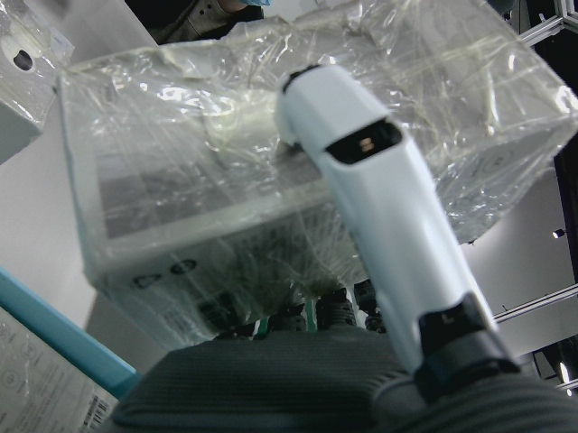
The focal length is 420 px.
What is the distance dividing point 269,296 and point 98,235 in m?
0.064

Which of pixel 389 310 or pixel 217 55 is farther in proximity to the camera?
pixel 217 55

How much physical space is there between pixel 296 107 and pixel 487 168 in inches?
2.69

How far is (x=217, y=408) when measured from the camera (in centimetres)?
7.6

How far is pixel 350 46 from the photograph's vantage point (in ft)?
0.435

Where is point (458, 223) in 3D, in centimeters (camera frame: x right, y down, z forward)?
(6.3, 0.1, 15.6)

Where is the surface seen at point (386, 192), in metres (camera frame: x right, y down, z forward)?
(0.018, -0.005, 0.078)

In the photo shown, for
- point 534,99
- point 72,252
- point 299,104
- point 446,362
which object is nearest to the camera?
point 446,362

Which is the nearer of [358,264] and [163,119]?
[163,119]

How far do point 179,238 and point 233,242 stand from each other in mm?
13

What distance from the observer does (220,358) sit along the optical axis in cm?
9.0

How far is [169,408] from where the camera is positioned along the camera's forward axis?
77mm

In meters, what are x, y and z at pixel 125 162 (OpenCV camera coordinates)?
(-0.040, -0.014, 0.102)

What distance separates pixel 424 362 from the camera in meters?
0.072

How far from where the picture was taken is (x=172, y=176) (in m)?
0.101

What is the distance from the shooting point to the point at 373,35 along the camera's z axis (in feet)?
0.439

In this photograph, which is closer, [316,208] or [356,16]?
[316,208]

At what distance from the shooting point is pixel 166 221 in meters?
0.096

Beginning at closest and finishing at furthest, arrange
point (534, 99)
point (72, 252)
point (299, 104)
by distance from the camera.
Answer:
point (299, 104) → point (534, 99) → point (72, 252)

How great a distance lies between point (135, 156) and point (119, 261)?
0.027 metres

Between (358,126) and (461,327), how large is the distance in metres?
0.042

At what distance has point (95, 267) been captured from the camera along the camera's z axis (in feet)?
0.301

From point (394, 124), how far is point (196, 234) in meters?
0.049
